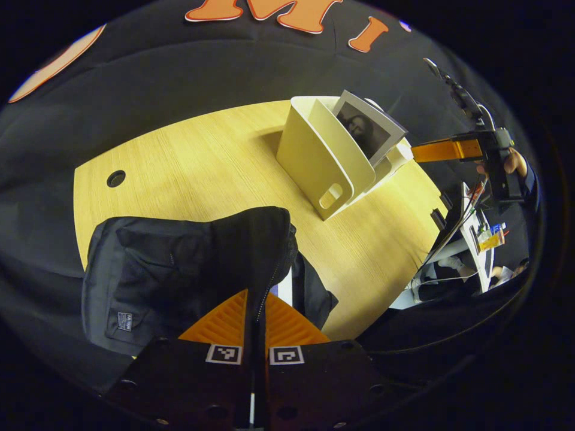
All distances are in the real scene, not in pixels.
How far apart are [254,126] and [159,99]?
298mm

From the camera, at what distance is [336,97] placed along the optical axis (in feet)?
1.30

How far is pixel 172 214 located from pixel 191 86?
38.7 cm

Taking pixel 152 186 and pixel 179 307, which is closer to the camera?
pixel 179 307

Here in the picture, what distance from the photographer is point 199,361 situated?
0.05m

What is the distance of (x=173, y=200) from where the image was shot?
0.36 m

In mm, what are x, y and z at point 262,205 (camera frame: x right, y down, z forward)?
(-55, -26, 413)

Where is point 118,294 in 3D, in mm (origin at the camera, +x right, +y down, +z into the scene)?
(-258, 145, 188)

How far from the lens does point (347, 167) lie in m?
0.41

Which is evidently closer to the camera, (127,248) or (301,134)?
(127,248)

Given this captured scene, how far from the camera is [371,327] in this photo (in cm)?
34.3

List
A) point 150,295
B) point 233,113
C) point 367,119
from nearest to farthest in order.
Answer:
point 150,295, point 367,119, point 233,113

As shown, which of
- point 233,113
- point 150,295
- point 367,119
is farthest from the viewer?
point 233,113

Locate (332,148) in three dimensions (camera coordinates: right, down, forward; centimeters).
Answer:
(10.9, -17.6, 41.6)

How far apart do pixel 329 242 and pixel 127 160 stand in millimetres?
573

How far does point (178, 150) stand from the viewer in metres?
0.42

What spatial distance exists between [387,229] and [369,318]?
26.9 centimetres

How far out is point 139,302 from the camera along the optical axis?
204 mm

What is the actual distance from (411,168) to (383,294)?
61.4 centimetres

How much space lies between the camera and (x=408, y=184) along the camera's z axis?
62.7cm

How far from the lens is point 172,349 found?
0.05 m

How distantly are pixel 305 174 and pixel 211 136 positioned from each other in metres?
0.29

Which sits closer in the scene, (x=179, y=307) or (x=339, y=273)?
(x=179, y=307)
